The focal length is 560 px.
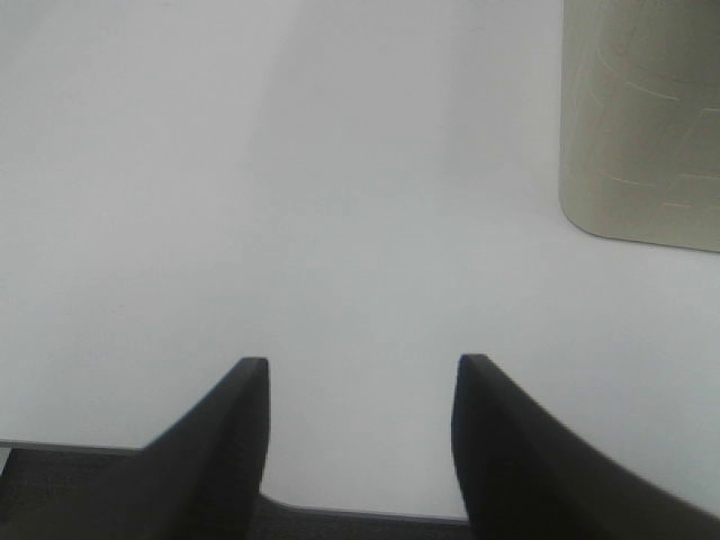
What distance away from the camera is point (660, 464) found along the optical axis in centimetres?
30.3

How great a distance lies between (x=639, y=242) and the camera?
0.374 metres

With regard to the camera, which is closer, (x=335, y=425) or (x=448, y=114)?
(x=335, y=425)

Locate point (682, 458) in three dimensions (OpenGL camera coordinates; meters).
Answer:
(0.172, -0.111, -0.304)

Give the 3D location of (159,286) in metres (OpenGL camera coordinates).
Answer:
(-0.133, -0.024, -0.375)

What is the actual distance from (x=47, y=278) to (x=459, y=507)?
0.298m

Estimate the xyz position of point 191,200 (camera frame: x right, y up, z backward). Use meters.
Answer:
(-0.123, 0.036, -0.411)

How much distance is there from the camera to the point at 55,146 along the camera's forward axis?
1.461 ft

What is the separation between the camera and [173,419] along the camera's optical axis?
32.8 cm

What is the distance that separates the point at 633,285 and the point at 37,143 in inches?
17.70

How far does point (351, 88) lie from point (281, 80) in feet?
0.197

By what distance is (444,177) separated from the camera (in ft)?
1.353

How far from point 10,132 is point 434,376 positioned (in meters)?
0.387

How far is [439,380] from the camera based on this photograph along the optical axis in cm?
33.3

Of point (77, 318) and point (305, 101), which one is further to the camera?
point (305, 101)

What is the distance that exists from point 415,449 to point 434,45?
0.338m

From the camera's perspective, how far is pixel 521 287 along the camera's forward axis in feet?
1.191

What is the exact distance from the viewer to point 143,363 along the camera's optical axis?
347mm

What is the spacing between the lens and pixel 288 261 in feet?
1.251

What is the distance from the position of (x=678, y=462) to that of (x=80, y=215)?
41.0 centimetres
